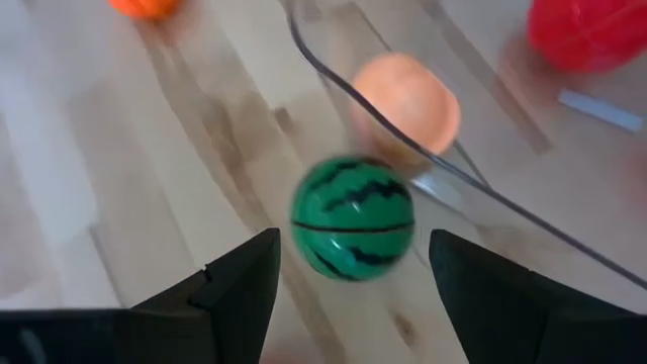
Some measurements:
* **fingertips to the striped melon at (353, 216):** 2.8 centimetres.
